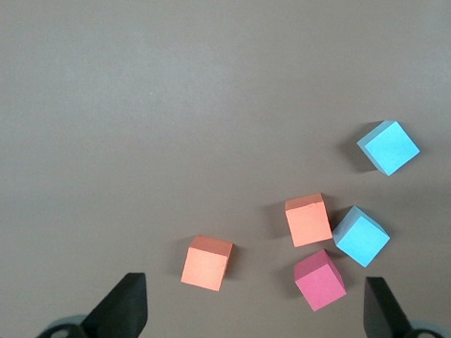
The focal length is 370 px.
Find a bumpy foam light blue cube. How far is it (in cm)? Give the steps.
Position in the image: (387, 144)
Edges: (374, 129), (403, 165)
Span in the image = √((403 - 374)² + (165 - 129)²) = 46 px
Real span ≈ 6.8 cm
Distance from the camera = focal length × real span / span in the image = 370 × 6.8 / 46 = 54.7 cm
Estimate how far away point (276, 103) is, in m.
0.598
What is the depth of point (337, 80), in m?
0.593
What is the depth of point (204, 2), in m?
0.576
